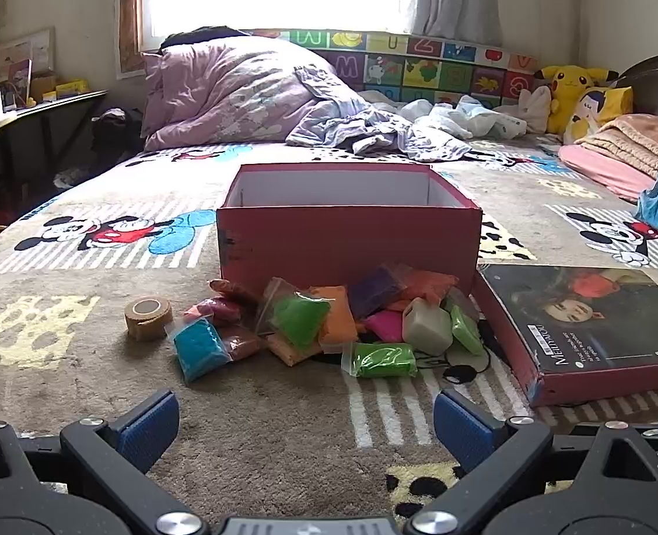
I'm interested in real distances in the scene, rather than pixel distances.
Between the spot at (x=454, y=141) and the spot at (x=340, y=165), the distance is 29.8 in.
Between the spot at (x=340, y=165) and the spot at (x=42, y=111), the one lying at greater depth is the spot at (x=42, y=111).
The camera is separated from the spot at (x=396, y=509) by 9.6 in.
The segment joining the spot at (x=42, y=111) and the spot at (x=507, y=128) has a length of 71.3 in.
The spot at (x=231, y=373) has a depth from the camera of 14.0 in.
From the lens, the spot at (x=507, y=128) is about 60.6 in away.
The spot at (x=240, y=235) and the spot at (x=454, y=141) differ in depth, and the closer of them is the spot at (x=240, y=235).
A straight line from the spot at (x=231, y=373) to the spot at (x=396, y=509) would be 7.1 in long.
